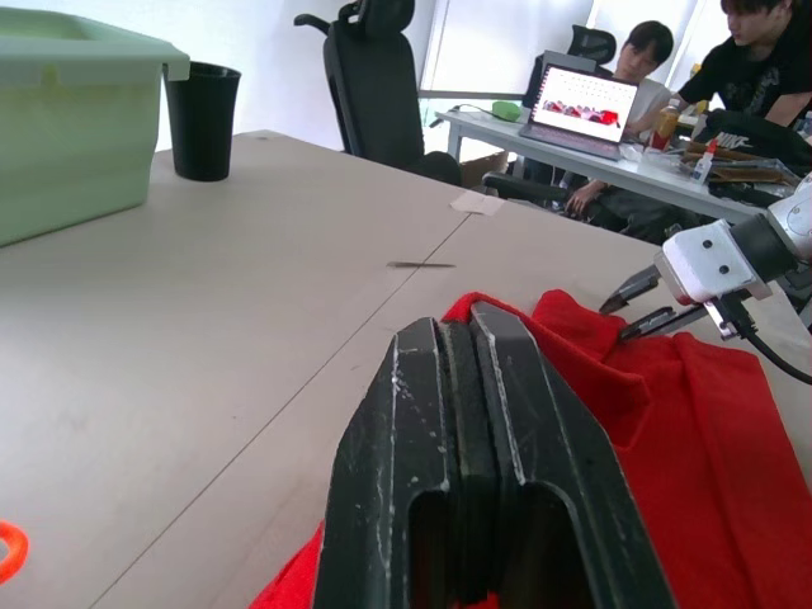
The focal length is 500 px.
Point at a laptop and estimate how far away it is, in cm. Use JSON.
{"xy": [581, 108], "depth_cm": 179.4}
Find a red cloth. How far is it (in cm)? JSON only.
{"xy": [683, 406], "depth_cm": 33.4}
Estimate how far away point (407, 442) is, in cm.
5.8
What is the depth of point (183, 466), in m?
0.236
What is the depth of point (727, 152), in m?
1.487
